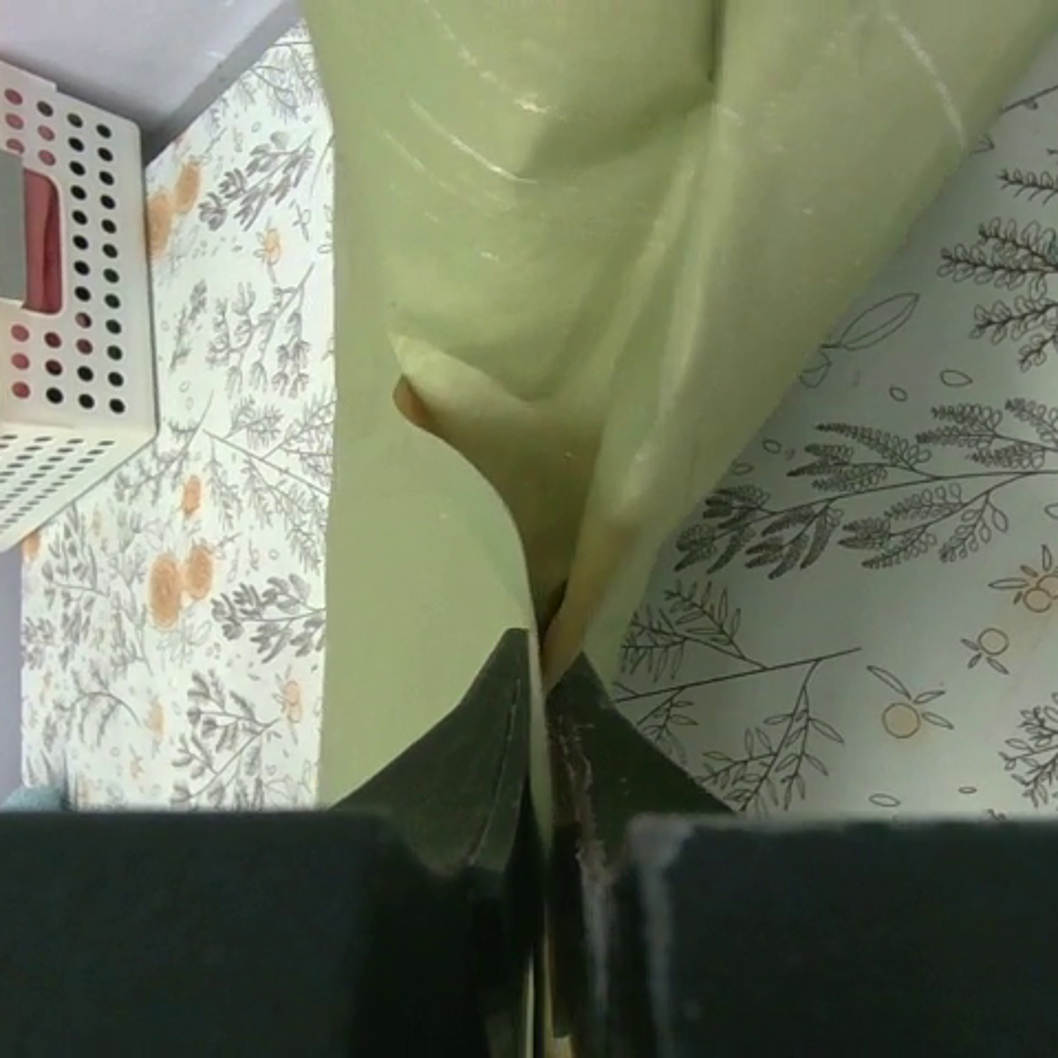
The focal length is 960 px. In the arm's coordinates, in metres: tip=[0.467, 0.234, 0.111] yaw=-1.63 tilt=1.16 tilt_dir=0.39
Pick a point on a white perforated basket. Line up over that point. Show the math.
White perforated basket: pixel (73, 358)
Spot straight below the gripper: (865, 646)
Error right in the image ≈ -0.393 m
Error up in the image ≈ 0.142 m
Image right, in the arm's axes = (cos(yaw), sin(yaw)) = (cos(-1.63), sin(-1.63)) = (-0.059, -0.998)
Image up, in the arm's axes = (-sin(yaw), cos(yaw)) = (0.998, -0.059)
Move = error right · image right + error up · image up = -0.393 · (-0.059, -0.998) + 0.142 · (0.998, -0.059) = (0.165, 0.384) m
New position = tip + move = (0.467, 0.234) + (0.165, 0.384) = (0.632, 0.618) m
Length of the move = √(0.165² + 0.384²) = 0.418 m
Already lined up (within 0.02 m)? 0.418 ≥ 0.02, so no
